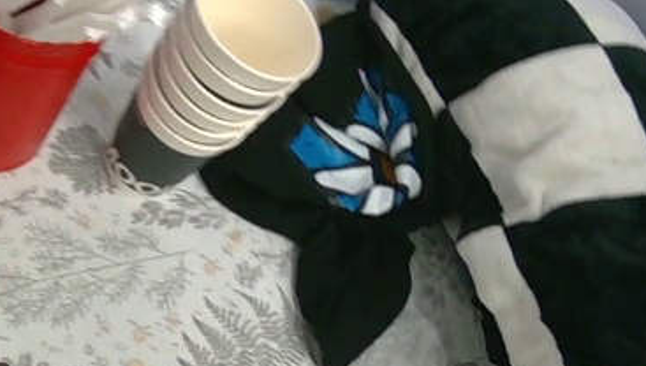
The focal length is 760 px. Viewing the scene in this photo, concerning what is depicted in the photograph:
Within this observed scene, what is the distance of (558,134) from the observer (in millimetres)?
677

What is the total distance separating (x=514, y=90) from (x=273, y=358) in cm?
31.7

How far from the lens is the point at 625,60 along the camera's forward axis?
28.91 inches

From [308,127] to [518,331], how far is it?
0.252 metres

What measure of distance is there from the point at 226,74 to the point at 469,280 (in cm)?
40.9

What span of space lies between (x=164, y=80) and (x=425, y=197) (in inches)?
11.92

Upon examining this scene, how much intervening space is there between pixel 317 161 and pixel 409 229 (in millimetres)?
117

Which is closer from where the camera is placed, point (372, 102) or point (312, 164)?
point (312, 164)

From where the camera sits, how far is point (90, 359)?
1.688 ft

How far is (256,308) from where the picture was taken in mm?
617

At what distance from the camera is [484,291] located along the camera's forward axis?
0.665 meters

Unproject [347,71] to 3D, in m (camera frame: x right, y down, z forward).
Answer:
(0.021, -0.102, 0.730)

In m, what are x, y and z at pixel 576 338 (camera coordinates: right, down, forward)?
(0.204, 0.127, 0.623)

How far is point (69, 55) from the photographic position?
1.479 feet

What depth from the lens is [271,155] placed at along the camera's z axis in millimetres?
640

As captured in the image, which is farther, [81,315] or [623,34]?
[623,34]

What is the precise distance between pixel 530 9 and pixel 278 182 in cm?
29.0

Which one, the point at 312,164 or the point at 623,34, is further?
the point at 623,34

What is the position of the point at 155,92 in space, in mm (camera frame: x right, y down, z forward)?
(-112, -60, 507)

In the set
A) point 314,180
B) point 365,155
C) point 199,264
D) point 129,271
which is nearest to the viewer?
point 129,271

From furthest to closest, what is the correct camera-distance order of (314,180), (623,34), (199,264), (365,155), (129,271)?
(623,34) > (365,155) > (314,180) > (199,264) > (129,271)

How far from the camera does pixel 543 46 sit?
71.1 cm

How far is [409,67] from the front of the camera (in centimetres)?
74.4
